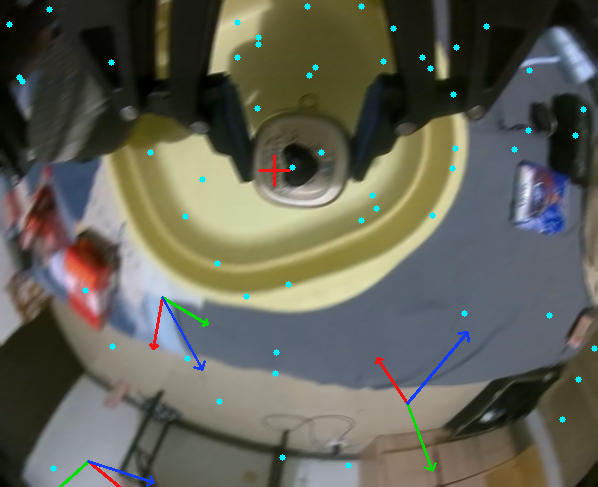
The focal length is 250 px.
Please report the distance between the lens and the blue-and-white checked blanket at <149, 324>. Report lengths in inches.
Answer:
It's 9.0 inches away.
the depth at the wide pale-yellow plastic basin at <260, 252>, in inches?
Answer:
The camera is 6.6 inches from the wide pale-yellow plastic basin at <260, 252>.
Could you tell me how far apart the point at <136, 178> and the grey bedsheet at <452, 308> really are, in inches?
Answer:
It comes to 11.3 inches.
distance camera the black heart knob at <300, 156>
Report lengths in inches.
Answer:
Looks like 3.7 inches.
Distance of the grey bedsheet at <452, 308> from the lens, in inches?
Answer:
I'd say 7.2 inches.
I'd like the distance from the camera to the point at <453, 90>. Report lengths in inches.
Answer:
2.3 inches.
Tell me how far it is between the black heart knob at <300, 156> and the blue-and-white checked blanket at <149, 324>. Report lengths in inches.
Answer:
Roughly 9.9 inches in a straight line.
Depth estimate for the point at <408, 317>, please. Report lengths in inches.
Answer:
7.6 inches.
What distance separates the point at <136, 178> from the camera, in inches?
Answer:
The point at <136, 178> sits about 6.2 inches away.
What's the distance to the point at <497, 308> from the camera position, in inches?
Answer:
Roughly 6.8 inches from the viewpoint.
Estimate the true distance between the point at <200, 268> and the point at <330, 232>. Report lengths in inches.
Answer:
Looks like 3.8 inches.
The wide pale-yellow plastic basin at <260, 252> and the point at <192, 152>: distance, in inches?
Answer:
About 3.5 inches.
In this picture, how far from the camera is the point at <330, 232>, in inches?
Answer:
About 6.3 inches.
